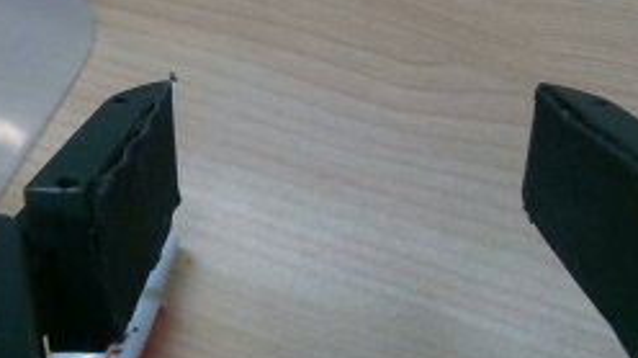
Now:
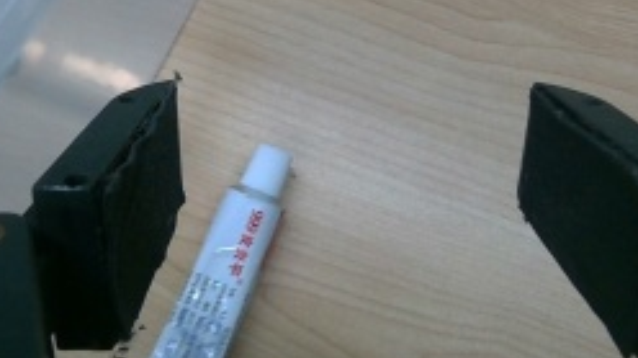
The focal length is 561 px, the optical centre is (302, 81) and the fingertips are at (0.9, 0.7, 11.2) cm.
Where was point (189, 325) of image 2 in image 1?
out of view
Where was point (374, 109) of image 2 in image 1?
[290, 174]
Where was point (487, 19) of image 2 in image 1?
[423, 64]
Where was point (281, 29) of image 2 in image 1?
[184, 86]
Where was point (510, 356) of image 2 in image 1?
out of view
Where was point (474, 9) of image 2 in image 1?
[408, 53]
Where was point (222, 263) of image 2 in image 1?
out of view
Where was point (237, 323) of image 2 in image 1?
out of view
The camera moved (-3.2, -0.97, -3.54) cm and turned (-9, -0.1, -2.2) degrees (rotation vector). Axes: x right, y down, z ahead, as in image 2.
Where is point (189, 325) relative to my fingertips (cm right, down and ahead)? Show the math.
In image 1: out of view, so can't triangulate
Depth by eye ≈ 17.7 cm
Right of the camera = (x - centre x) × depth / focal length = (189 - 302) × 17.7 / 561 = -3.6 cm
Down from the camera = (y - centre y) × depth / focal length = (325 - 81) × 17.7 / 561 = 7.7 cm
Offset = (right, down, depth) - fingertips = (-3.6, 7.7, 17.7) - (0.9, 0.7, 11.2) = (-4.5, 7.0, 6.5) cm
Between the fingers? no
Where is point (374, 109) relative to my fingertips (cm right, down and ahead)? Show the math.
In image 1: (290, 174)
Lens distortion: small
With the camera's turn undone = (290, 174) rotated by (9, 0.1, 2.2) degrees = (289, 85)
Parallax in x = 289 - 374 = -85 px
Pixels from centre = 289 - 302 = -13 px
Depth = (focal length × move right - pixels from centre × move ahead) / parallax = (561 × (-3.2) - (-13) × (-3.54)) / (-85) = (-1795.2 - 46.02) / (-85) = -1841.22 / (-85) = 21.7 cm
Right of the camera = (x - centre x) × depth / focal length = (374 - 302) × 21.7 / 561 = 2.8 cm
Down from the camera = (y - centre y) × depth / focal length = (109 - 81) × 21.7 / 561 = 1.1 cm
Offset = (right, down, depth) - fingertips = (2.8, 1.1, 21.7) - (0.9, 0.7, 11.2) = (1.9, 0.4, 10.5) cm
Between the fingers? no
